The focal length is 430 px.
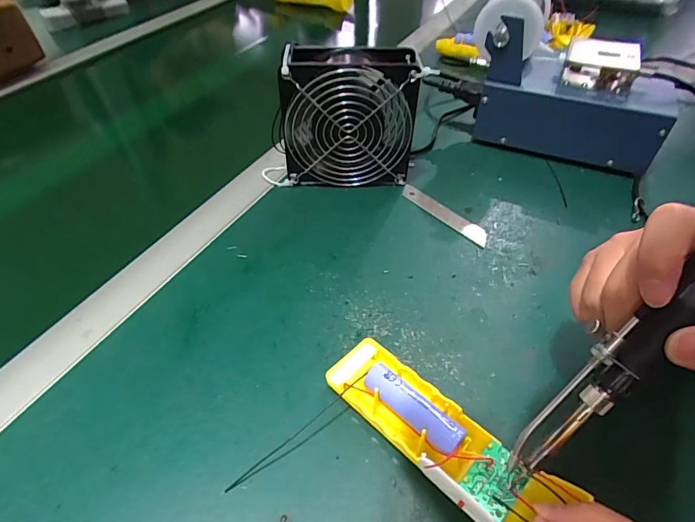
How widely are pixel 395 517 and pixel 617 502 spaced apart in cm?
14.0

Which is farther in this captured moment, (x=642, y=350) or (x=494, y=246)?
(x=494, y=246)

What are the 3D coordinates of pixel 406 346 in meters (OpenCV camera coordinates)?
(0.043, 0.062, 0.312)

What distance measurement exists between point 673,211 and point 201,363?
286 mm

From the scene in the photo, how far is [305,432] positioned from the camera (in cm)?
27.1

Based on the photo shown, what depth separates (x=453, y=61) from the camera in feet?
1.851

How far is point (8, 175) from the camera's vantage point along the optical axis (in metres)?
0.782

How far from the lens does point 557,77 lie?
1.444 feet

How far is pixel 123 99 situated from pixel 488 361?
884 millimetres

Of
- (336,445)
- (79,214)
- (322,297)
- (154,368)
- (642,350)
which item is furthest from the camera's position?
(79,214)

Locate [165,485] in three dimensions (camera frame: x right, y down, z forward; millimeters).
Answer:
(-106, 131, 250)

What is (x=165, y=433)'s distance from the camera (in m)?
0.270

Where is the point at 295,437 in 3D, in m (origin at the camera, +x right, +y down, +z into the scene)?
(-0.033, 0.111, 0.269)

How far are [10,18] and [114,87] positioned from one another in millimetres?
278

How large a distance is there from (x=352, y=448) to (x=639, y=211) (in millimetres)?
342

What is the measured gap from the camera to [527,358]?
30.5cm

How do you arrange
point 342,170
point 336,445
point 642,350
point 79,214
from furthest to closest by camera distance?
1. point 79,214
2. point 342,170
3. point 336,445
4. point 642,350

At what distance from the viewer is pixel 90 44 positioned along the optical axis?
798 millimetres

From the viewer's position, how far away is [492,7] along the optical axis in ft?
1.346

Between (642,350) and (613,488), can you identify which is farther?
(613,488)

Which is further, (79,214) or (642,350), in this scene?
(79,214)

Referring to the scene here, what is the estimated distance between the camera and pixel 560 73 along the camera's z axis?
44.0cm

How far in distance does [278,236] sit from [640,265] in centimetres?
27.6
